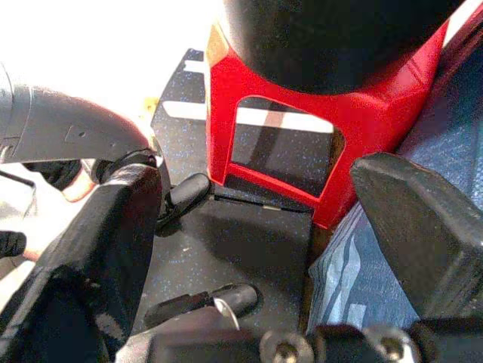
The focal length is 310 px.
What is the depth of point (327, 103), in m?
0.348
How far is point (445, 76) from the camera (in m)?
0.320
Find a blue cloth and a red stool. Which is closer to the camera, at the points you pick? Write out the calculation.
Blue cloth: at (358, 291), depth ≈ 30.2 cm
Red stool: at (374, 116), depth ≈ 34.4 cm
Depths: 30.2 < 34.4
Closer: blue cloth
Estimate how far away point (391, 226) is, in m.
0.082
